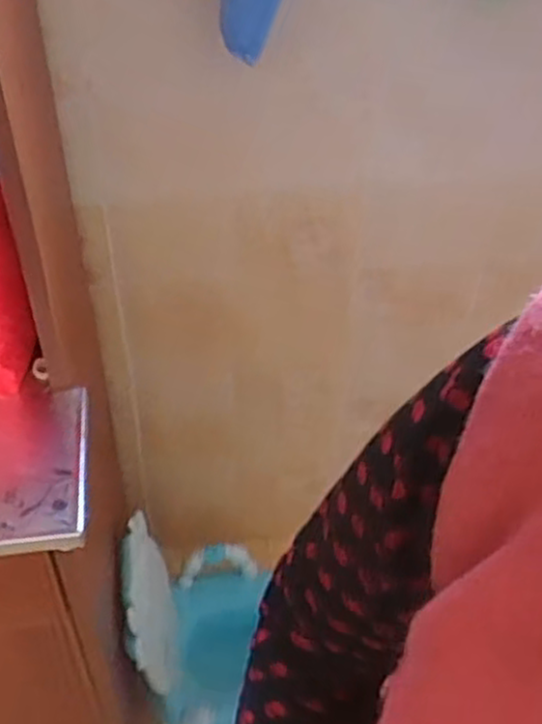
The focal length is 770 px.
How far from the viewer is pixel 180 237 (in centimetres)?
108.9

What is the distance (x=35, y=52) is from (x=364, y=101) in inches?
17.11

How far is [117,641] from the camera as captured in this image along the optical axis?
3.348ft

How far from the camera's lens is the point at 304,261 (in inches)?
44.21

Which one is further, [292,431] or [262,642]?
[292,431]

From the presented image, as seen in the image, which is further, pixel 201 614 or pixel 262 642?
pixel 201 614

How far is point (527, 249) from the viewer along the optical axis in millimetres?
1167

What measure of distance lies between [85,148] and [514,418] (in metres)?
0.88

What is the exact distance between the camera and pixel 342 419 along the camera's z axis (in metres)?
1.37

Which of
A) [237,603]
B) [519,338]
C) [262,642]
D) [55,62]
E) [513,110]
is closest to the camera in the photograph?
[519,338]

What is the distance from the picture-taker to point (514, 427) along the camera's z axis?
239 mm

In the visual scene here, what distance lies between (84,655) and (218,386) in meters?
0.53

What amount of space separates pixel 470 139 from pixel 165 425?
26.06 inches

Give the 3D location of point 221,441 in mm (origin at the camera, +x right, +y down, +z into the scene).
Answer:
(-87, 137, 1351)

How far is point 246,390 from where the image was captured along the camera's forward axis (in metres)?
1.30

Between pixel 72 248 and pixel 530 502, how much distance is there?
900mm

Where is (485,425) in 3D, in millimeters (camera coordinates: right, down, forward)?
(66, 19, 246)

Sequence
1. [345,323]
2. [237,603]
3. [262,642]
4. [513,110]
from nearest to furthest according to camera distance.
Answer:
[262,642] → [513,110] → [345,323] → [237,603]

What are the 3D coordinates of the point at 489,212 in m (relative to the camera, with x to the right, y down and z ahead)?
(0.311, -0.215, 1.110)

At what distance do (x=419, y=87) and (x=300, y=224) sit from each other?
23.5cm

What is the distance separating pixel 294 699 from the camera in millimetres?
418

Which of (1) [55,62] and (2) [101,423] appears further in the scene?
(2) [101,423]

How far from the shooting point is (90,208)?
3.354ft
